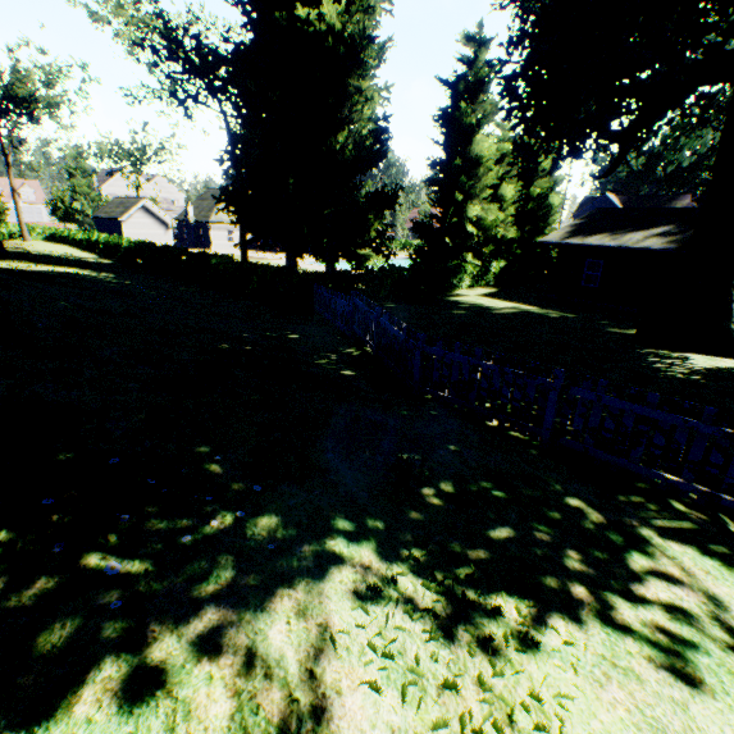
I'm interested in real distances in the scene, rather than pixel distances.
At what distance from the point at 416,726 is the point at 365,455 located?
2963 mm

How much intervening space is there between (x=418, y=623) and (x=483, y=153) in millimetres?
30986

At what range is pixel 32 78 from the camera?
4552 centimetres

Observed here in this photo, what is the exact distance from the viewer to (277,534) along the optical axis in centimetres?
356

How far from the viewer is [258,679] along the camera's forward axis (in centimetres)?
241

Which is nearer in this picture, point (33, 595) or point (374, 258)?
point (33, 595)

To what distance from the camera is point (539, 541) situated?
4.10 meters

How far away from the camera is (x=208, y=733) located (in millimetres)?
2131

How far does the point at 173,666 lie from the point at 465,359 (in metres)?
5.65

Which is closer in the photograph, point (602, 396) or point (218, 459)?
point (218, 459)

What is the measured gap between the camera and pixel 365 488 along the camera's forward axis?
4441mm

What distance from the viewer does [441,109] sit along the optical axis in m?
26.7

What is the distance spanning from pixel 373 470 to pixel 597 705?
2.80 metres

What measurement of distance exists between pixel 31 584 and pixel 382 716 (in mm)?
2482

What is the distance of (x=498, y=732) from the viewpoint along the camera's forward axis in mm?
2384

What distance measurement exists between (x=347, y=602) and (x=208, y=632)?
958 mm

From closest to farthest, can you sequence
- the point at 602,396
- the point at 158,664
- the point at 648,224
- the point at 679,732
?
the point at 158,664 → the point at 679,732 → the point at 602,396 → the point at 648,224

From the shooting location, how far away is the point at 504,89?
20594mm

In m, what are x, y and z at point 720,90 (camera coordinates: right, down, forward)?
(15.90, -12.40, 18.35)

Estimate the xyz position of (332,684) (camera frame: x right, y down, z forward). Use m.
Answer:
(-0.21, 1.94, 2.47)

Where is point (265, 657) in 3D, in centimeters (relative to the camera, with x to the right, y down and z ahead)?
(-63, 181, 253)

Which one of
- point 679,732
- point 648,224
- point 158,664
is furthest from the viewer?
point 648,224

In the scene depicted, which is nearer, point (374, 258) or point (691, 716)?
point (691, 716)
